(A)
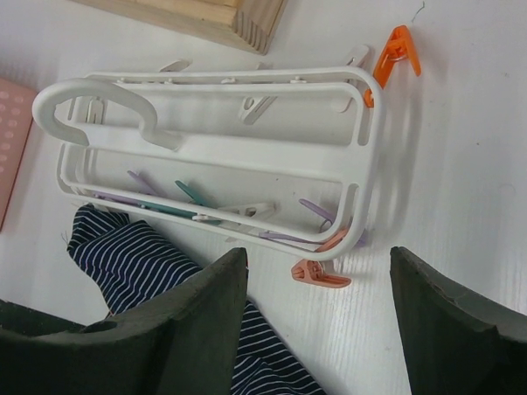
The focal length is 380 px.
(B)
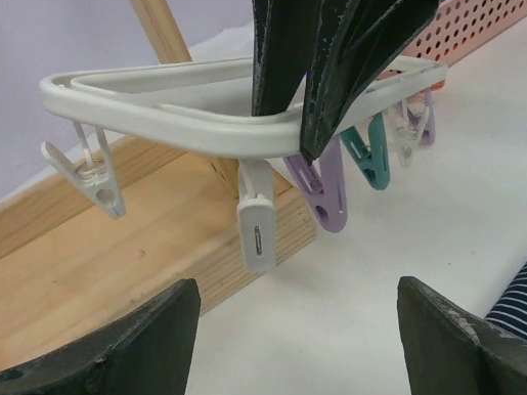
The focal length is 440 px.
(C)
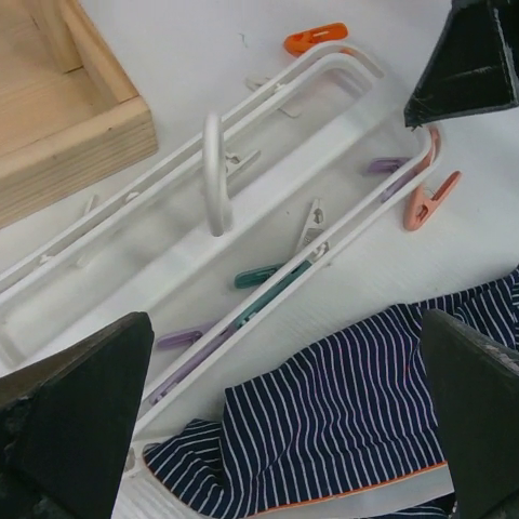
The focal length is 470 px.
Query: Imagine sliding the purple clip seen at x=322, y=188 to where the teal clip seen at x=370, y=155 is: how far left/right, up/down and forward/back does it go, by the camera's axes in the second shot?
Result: Right by 1.2 inches, up by 0.9 inches, forward by 1.3 inches
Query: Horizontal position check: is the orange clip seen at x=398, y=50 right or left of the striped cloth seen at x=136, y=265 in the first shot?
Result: Right
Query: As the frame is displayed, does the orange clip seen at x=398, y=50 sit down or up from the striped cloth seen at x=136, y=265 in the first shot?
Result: Up
